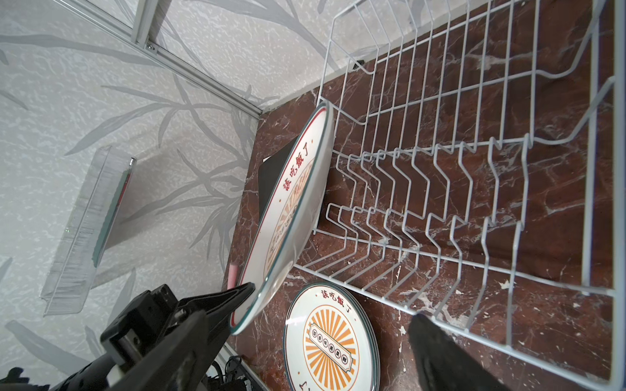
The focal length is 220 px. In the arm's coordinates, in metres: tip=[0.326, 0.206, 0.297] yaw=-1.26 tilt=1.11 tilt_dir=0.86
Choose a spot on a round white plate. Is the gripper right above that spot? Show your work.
Round white plate: at (331, 348)
Going straight down, the gripper lands at: (465, 304)
Offset right in the image ≈ -0.214 m
Offset up in the image ≈ -0.067 m
Image right, in the arm's axes = (cos(yaw), sin(yaw)) = (cos(-1.26), sin(-1.26)) = (0.306, -0.952)
Image up, in the arm's axes = (-sin(yaw), cos(yaw)) = (0.952, 0.306)
Move = offset right · image right + offset up · image up = -0.214 · (0.306, -0.952) + (-0.067) · (0.952, 0.306) = (-0.129, 0.183) m
Goal = tip + move = (0.326, 0.206) + (-0.129, 0.183) = (0.197, 0.389) m
Distance to move = √((-0.129)² + 0.183²) = 0.224 m
Lined up (within 0.02 m)? 0.224 ≥ 0.02, so no
